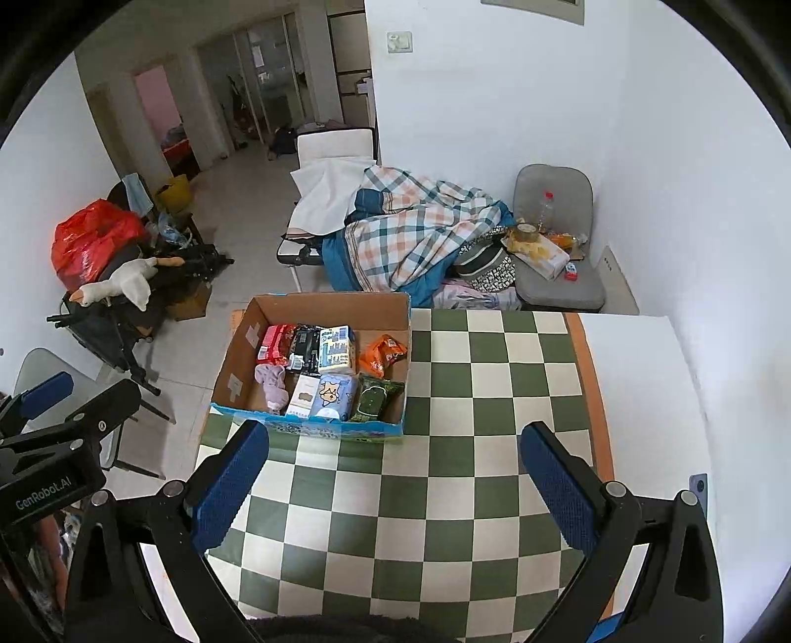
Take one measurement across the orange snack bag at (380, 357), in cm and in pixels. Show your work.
Actual span ~ 7.9 cm
Endpoints: (366, 371), (397, 341)
Span in the image = sqrt((397 - 366)**2 + (371 - 341)**2) = 43 px
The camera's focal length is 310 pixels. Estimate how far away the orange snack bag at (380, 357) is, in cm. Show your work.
Distance from the camera = focal length * actual span / span in the image = 310 * 7.9 / 43 = 57.0 cm
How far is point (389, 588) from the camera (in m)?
0.36
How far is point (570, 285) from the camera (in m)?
1.05
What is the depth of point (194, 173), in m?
3.48
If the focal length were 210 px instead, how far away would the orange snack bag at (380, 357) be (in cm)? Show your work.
Distance from the camera = focal length * actual span / span in the image = 210 * 7.9 / 43 = 38.6 cm
